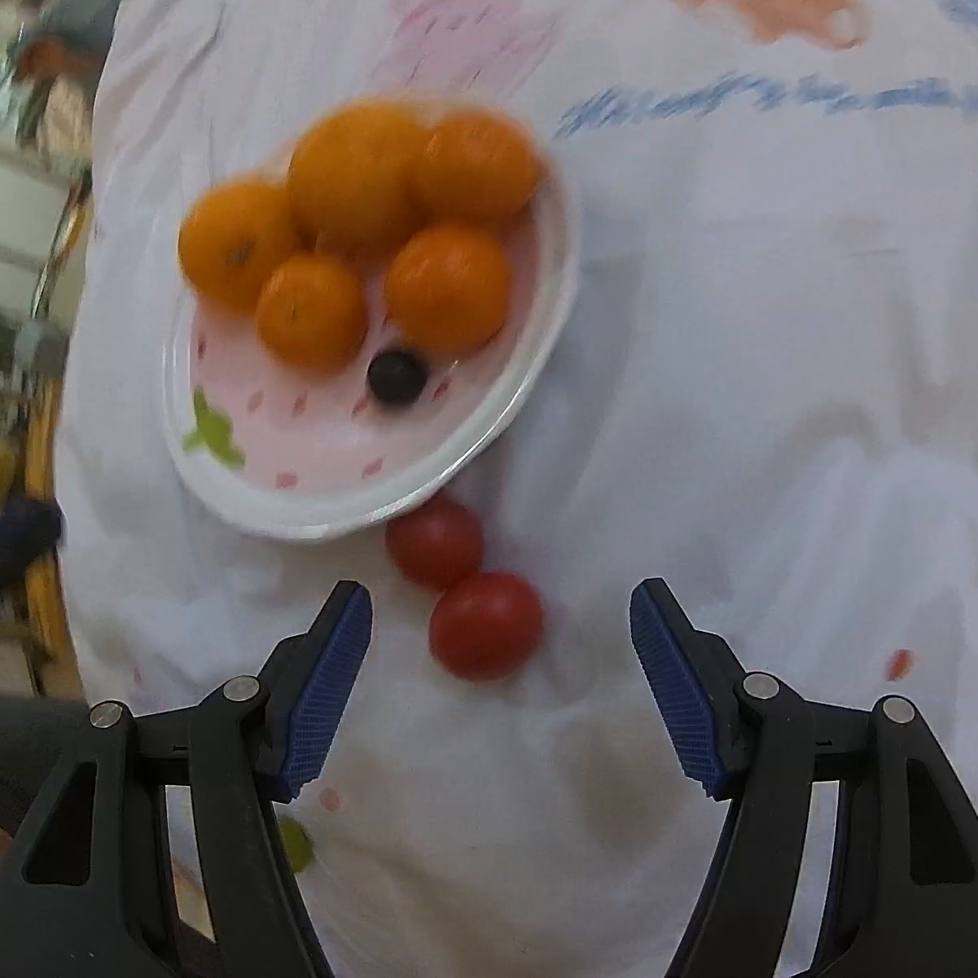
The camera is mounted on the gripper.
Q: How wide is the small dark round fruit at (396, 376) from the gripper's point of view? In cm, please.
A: 2.2 cm wide.
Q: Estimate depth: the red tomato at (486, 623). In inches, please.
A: Maybe 5.4 in.
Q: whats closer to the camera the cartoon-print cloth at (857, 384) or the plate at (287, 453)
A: The cartoon-print cloth is the nearer one.
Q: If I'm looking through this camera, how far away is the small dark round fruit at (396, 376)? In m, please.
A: I'd estimate 0.170 m.
